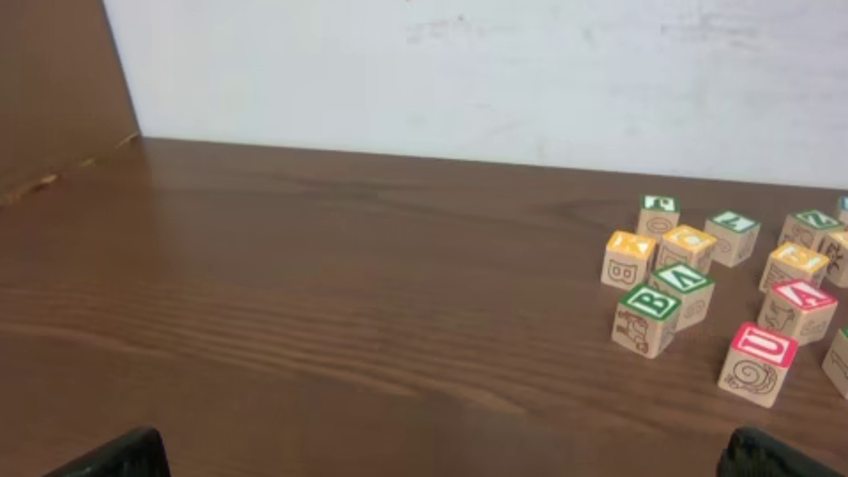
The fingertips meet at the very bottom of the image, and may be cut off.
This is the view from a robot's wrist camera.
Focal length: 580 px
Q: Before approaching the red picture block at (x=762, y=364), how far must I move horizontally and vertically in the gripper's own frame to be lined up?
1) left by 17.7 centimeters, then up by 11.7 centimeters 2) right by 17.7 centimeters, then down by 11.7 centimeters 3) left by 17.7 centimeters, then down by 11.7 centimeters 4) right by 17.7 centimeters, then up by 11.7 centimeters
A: 2)
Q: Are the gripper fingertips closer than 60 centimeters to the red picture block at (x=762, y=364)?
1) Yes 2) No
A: 1)
